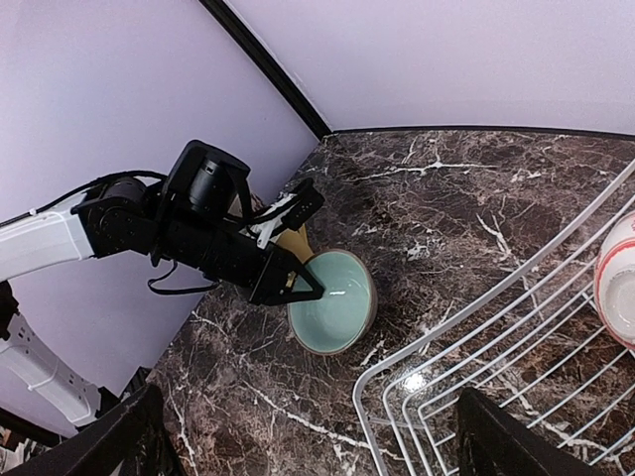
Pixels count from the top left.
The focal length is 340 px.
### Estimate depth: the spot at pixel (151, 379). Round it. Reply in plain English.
The depth at the spot at pixel (151, 379) is 62 cm.

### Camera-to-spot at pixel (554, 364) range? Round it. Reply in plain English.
In camera coordinates, the spot at pixel (554, 364) has a depth of 24 cm.

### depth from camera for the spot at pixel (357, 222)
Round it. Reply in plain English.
The z-distance from the camera to the spot at pixel (357, 222) is 53 cm.

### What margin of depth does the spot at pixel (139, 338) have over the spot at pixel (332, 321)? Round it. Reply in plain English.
The range offset of the spot at pixel (139, 338) beyond the spot at pixel (332, 321) is 26 cm.

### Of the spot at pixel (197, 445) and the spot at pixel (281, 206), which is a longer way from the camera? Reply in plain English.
Of the pair the spot at pixel (197, 445) and the spot at pixel (281, 206), the one farther out is the spot at pixel (197, 445).

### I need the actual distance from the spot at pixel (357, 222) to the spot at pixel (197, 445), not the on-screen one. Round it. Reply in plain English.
The distance of the spot at pixel (357, 222) from the spot at pixel (197, 445) is about 43 cm.

